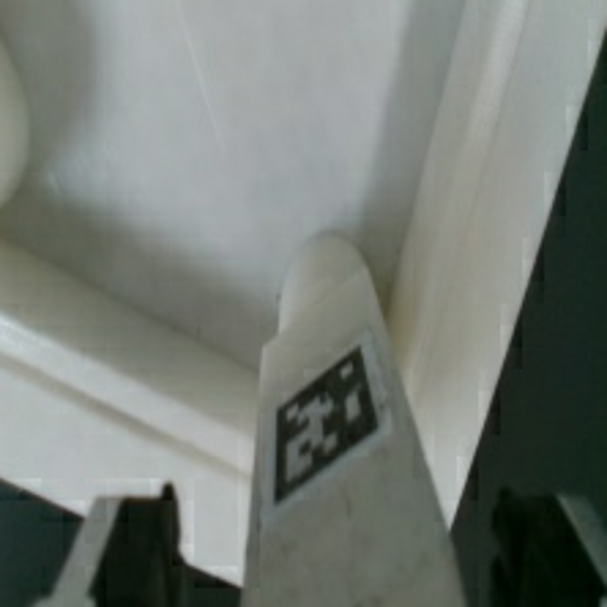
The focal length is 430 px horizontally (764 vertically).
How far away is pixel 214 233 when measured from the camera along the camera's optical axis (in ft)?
0.46

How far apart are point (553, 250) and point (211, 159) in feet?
0.38

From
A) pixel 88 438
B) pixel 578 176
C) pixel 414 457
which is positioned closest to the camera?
pixel 414 457

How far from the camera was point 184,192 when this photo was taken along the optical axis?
0.14m

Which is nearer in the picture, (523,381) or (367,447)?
(367,447)

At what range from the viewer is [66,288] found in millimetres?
136

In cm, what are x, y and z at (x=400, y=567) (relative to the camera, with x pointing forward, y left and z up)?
(6.1, -1.4, -2.1)

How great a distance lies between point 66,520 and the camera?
161mm

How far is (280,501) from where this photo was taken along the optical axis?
79mm

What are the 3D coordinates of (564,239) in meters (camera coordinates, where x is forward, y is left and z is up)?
(0.148, -0.089, 0.012)

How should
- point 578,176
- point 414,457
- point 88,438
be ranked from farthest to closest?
point 578,176 → point 88,438 → point 414,457

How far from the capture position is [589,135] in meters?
0.14

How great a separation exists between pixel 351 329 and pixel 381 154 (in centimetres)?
5.0

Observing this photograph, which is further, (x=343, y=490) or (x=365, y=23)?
(x=365, y=23)

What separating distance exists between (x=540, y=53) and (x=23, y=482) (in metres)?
0.15

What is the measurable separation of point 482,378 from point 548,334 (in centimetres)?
4.6

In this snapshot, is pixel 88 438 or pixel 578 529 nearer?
pixel 578 529

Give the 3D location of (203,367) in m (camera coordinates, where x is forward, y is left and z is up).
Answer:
(0.138, 0.032, -0.012)

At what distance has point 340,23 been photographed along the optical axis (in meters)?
0.13

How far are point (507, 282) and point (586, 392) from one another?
6.6 cm

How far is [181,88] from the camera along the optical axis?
0.434 ft

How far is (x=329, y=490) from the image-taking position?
0.07m

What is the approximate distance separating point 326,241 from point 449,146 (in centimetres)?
4.1
